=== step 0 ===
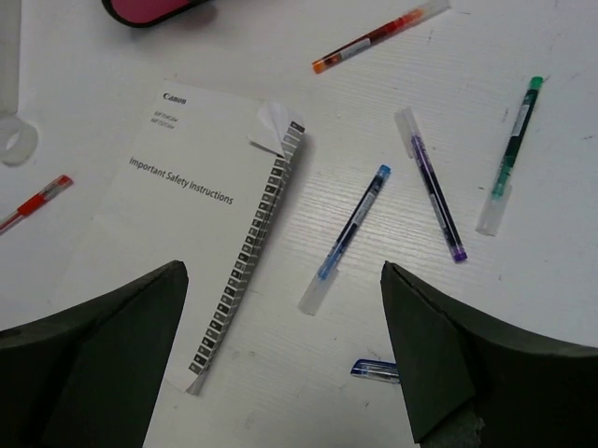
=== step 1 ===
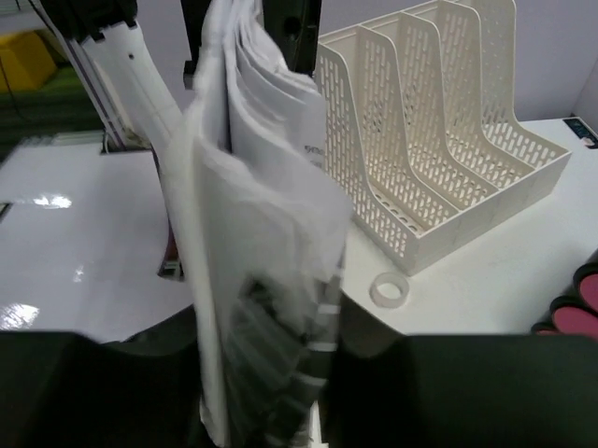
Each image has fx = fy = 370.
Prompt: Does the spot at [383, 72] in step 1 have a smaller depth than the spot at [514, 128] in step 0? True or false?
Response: false

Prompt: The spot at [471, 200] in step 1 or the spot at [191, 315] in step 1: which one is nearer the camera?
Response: the spot at [191, 315] in step 1

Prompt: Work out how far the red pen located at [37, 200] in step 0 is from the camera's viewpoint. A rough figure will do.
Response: about 0.39 m

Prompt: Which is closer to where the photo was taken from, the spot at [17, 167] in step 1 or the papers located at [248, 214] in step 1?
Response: the papers located at [248, 214] in step 1

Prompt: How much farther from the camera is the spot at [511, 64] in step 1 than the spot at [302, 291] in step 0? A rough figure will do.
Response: 0.29 m

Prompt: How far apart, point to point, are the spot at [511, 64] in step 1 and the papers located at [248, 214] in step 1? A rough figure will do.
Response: about 0.70 m

